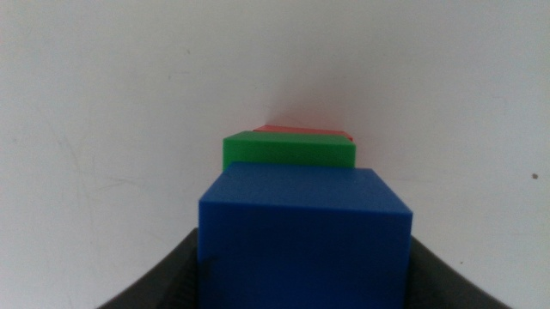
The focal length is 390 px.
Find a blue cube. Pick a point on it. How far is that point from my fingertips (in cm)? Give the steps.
Where the fingertips would meet: at (296, 257), depth: about 11.9 cm
Blue cube: at (306, 232), depth: about 9.4 cm
Forward = object depth - fingertip depth = 9.4 - 11.9 = -2.5 cm
Right of the fingertips: about 0.1 cm
Down from the fingertips: about -1.2 cm
Straight-line distance = sqrt(forward^2 + right^2 + down^2) = sqrt((-2.5)^2 + 0.1^2 + (-1.2)^2) = 2.8 cm
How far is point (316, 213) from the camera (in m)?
0.094
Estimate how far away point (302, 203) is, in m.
0.096
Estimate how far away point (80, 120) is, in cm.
24.6
